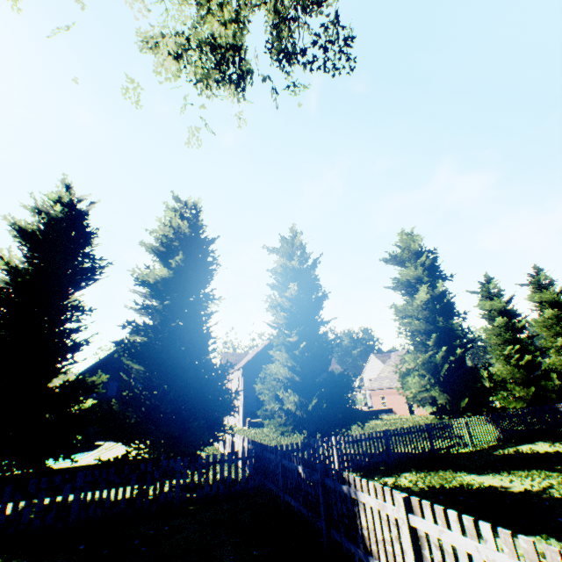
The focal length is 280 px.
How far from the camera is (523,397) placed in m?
18.6

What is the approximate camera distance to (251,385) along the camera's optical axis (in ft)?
117

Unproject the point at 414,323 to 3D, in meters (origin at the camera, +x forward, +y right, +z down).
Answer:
(17.72, 8.39, 2.69)

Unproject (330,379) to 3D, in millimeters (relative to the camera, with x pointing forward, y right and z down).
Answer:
(14523, 2564, 5106)

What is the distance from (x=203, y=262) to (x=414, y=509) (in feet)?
35.8

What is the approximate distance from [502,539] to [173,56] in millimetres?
12540

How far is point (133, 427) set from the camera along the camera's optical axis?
9.09m

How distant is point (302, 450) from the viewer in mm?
9961

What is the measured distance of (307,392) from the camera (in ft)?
45.7

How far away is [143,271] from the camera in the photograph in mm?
12086

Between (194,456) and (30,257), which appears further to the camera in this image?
(30,257)

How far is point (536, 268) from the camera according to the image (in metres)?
25.8

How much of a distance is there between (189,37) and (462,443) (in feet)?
62.7

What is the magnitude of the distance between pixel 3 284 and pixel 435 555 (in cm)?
1408

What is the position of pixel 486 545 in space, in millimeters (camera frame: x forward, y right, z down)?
(2785, 2041, 2624)

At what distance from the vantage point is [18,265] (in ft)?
34.6

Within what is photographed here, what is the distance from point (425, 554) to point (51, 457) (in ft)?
35.2

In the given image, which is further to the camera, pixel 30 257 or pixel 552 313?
pixel 552 313

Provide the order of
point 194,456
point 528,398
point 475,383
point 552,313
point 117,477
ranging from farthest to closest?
point 552,313 → point 528,398 → point 475,383 → point 194,456 → point 117,477

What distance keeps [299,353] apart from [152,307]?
720 cm

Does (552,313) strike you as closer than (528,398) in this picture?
No

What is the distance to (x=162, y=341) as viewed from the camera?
1048 centimetres

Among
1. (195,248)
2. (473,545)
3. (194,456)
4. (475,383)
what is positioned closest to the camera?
(473,545)
